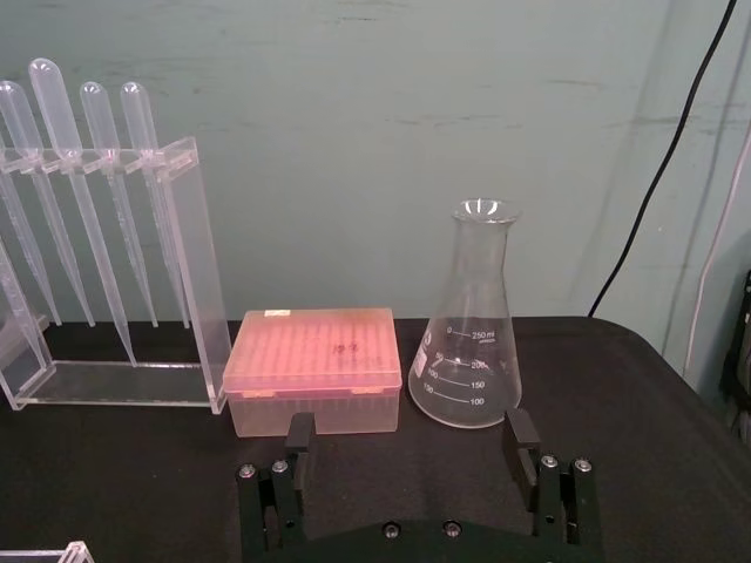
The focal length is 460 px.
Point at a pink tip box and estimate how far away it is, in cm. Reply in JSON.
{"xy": [313, 367], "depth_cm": 31.2}
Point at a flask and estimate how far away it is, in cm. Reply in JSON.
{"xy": [469, 334], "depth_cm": 31.2}
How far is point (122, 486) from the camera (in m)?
0.285
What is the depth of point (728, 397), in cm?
92.4
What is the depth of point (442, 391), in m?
0.326
